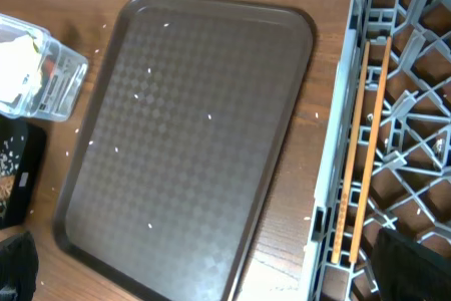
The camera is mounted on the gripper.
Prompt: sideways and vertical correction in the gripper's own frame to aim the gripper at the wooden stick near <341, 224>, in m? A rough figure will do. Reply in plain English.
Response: To center the wooden stick near <341, 224> on the tool axis, the gripper moves 0.14 m right and 0.15 m down.

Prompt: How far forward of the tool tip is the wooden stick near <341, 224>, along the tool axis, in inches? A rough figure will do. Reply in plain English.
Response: The gripper's remaining advance to be level with the wooden stick near <341, 224> is 8 in.

